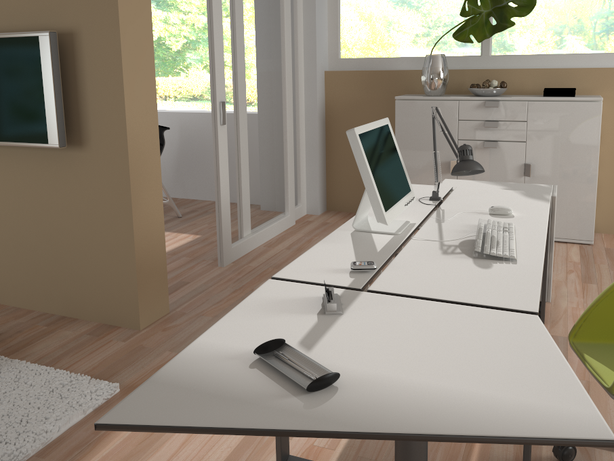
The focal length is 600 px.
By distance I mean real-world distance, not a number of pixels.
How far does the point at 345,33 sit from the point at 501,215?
3.17 meters

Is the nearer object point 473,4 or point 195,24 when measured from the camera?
point 473,4

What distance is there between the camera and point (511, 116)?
174 inches

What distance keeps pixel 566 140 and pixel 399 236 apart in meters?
2.60

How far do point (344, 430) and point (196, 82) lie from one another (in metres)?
12.0

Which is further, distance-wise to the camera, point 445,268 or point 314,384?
point 445,268

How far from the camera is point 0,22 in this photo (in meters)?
3.08

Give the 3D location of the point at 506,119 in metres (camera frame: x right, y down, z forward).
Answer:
(1.51, -0.84, 4.44)

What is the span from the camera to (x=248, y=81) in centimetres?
423

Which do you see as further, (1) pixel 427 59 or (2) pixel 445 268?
(1) pixel 427 59

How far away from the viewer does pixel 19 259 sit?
345 cm

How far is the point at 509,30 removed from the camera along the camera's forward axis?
4697 millimetres

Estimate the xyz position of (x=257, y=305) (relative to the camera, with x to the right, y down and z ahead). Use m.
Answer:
(-0.14, 0.21, 1.71)

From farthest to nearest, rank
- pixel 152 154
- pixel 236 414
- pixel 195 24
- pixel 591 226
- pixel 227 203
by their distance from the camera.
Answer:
pixel 195 24
pixel 591 226
pixel 227 203
pixel 152 154
pixel 236 414

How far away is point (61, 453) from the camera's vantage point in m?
2.25

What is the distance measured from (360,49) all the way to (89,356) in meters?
3.52

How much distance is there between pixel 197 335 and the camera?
124 inches

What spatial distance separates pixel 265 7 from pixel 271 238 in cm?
180

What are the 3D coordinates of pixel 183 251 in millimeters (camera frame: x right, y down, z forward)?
(-916, 155, 4503)

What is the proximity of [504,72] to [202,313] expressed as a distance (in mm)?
3065

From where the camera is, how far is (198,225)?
206 inches

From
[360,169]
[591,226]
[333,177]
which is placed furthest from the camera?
[333,177]

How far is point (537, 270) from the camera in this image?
6.37ft
